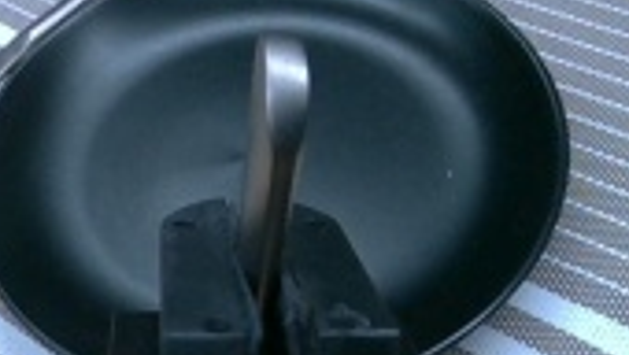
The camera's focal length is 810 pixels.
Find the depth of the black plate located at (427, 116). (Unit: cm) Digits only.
31.5
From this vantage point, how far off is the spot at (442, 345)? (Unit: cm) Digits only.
23.6
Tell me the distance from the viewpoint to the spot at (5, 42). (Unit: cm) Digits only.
37.0
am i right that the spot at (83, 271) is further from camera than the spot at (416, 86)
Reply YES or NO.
NO
